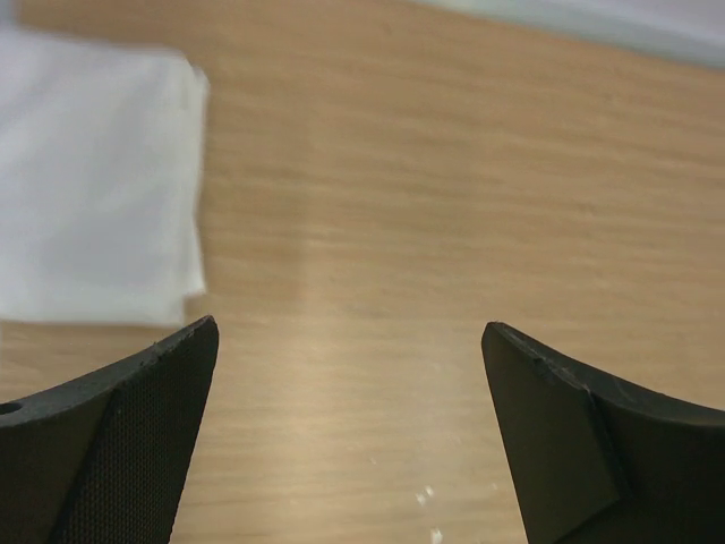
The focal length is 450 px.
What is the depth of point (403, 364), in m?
0.39
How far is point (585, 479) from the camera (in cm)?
8.5
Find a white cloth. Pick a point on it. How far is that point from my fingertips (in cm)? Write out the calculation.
Where the fingertips would meet: pixel (353, 329), depth ≈ 14.9 cm
White cloth: pixel (102, 119), depth ≈ 30.6 cm
Forward = object depth - fingertip depth = 30.6 - 14.9 = 15.7 cm
Right of the fingertips ≈ -17.8 cm
Down from the fingertips ≈ -12.6 cm
Distance = √(forward² + right² + down²) = √(15.7² + (-17.8)² + (-12.6)²) = 26.9 cm
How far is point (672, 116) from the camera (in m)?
0.46
